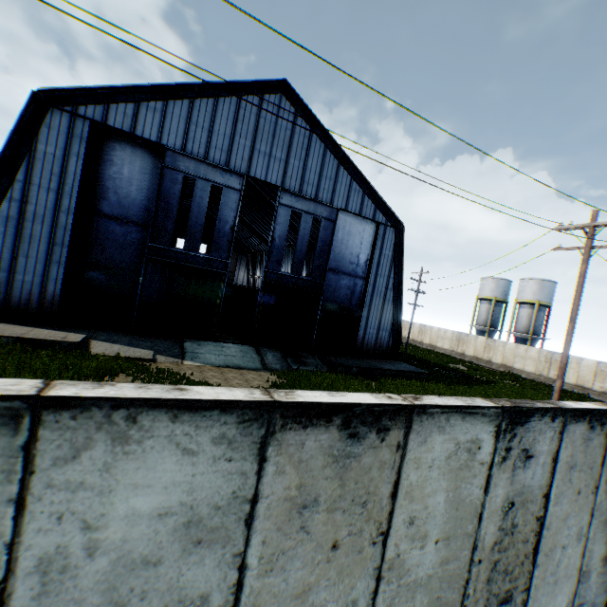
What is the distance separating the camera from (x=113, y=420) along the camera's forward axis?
1566 millimetres

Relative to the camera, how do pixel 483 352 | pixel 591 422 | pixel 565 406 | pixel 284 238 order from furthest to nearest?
pixel 483 352
pixel 284 238
pixel 591 422
pixel 565 406

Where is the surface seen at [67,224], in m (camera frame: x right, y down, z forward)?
(-12.02, -4.04, 15.48)

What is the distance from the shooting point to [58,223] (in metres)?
15.3

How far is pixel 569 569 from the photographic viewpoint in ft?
13.1

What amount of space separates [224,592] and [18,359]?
42.4 feet

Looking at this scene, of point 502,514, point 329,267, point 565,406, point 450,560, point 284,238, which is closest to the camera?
point 450,560

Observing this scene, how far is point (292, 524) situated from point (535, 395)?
93.6 feet

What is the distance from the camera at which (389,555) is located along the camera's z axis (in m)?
2.53

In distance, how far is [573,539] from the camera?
13.0 ft

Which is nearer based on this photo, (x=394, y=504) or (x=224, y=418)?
(x=224, y=418)

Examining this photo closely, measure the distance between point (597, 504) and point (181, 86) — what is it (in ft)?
72.9

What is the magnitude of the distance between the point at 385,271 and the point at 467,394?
10.5 metres

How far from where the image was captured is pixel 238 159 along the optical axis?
61.3ft

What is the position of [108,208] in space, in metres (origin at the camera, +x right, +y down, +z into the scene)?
(-10.63, -5.20, 16.55)

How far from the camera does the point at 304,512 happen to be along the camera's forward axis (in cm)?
213

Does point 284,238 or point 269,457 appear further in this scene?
point 284,238

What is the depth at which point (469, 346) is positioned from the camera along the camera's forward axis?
134ft

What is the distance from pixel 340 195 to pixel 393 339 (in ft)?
40.2

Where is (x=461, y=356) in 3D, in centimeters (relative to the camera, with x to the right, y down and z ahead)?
(2167, 722, 4166)

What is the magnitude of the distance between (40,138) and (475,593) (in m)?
21.6

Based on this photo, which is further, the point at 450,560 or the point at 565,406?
the point at 565,406

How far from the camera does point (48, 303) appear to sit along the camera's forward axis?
15484mm
